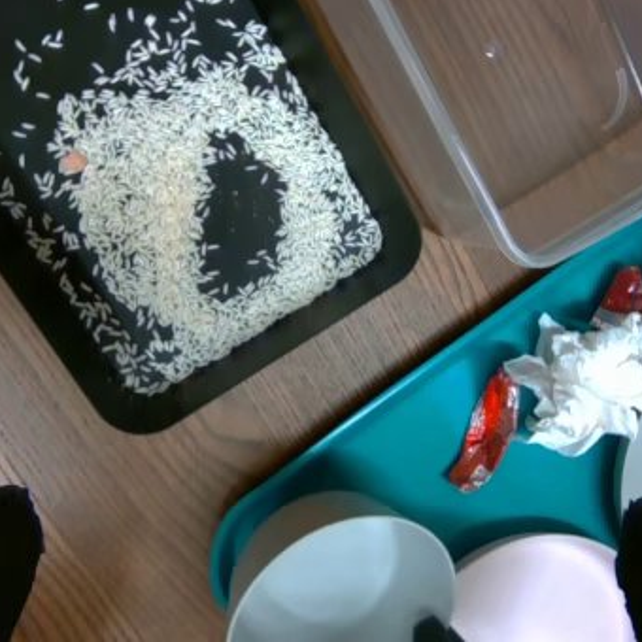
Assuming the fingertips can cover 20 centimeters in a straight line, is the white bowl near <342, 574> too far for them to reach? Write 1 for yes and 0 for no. 1
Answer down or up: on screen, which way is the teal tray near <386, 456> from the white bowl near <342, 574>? up
